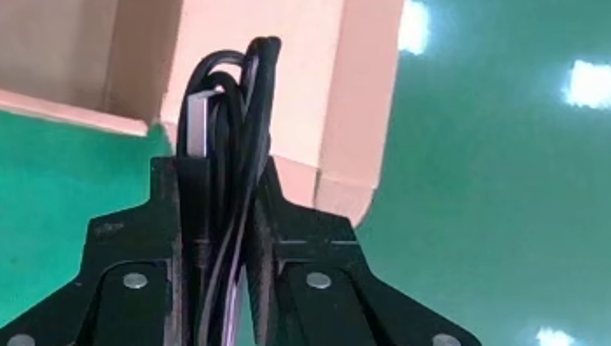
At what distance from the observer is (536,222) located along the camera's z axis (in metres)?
0.678

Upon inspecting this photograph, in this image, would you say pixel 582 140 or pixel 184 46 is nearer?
pixel 184 46

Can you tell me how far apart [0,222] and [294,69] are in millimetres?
214

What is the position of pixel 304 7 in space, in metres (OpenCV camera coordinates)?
(-0.002, -0.107, 0.501)

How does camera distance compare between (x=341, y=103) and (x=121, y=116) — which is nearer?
(x=121, y=116)

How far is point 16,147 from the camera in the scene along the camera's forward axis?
37.4 cm

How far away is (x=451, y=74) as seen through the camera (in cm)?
60.0

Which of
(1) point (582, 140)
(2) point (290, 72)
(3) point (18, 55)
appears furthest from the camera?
(1) point (582, 140)

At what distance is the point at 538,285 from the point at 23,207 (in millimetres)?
462

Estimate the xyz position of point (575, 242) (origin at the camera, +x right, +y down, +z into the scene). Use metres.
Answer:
(0.231, 0.061, 0.717)

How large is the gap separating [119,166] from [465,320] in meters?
0.326

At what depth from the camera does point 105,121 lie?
14.31 inches

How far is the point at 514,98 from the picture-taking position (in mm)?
652

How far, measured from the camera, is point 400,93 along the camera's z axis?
0.565 m

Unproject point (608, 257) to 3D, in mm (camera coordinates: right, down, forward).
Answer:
(271, 78, 753)

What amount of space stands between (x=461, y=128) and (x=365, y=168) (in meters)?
0.105

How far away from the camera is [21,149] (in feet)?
1.233

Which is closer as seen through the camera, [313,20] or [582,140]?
[313,20]

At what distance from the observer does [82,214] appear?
1.312 feet

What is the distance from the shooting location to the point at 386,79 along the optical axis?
555 millimetres

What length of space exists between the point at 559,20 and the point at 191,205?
60.5 centimetres

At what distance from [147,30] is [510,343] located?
420 mm

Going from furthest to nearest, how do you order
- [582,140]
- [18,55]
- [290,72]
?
[582,140] > [290,72] > [18,55]
